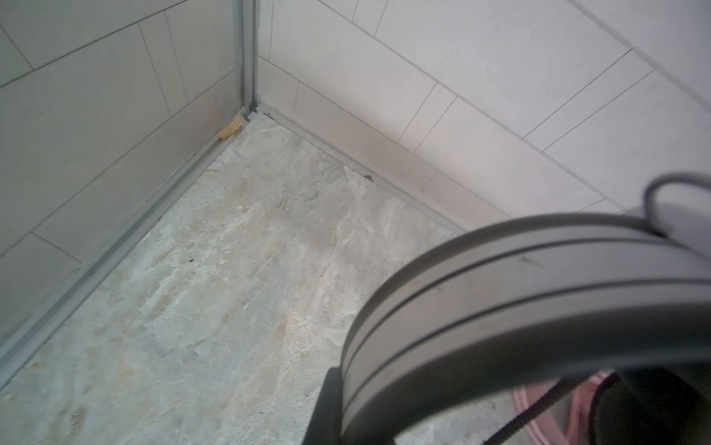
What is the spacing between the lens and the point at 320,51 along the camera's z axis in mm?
408

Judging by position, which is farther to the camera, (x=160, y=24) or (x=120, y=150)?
(x=120, y=150)

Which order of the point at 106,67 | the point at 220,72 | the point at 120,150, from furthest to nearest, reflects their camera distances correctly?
the point at 220,72 > the point at 120,150 > the point at 106,67

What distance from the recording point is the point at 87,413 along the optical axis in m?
0.261

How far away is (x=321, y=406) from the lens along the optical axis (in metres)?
0.072

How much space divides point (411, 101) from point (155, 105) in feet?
1.246

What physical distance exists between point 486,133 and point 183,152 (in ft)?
1.684

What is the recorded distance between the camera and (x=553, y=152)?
1.271 ft

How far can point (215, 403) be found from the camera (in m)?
0.299

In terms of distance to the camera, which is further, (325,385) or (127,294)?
(127,294)

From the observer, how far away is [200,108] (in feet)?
1.376

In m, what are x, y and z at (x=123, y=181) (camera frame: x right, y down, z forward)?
(-0.308, -0.074, 0.349)

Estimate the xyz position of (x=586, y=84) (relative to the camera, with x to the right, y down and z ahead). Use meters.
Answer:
(0.308, -0.180, 0.314)

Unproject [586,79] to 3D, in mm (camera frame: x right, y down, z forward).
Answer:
(304, -184, 310)

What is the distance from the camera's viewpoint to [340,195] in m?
0.477

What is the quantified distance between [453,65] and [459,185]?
21.0 cm

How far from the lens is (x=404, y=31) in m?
0.345

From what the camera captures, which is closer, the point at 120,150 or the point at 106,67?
the point at 106,67

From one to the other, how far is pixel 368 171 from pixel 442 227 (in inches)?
7.71

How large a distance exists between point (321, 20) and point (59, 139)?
35.3 centimetres

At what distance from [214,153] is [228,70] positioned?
0.140m

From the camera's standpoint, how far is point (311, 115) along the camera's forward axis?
0.506 m

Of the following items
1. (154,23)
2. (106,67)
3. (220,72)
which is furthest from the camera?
(220,72)
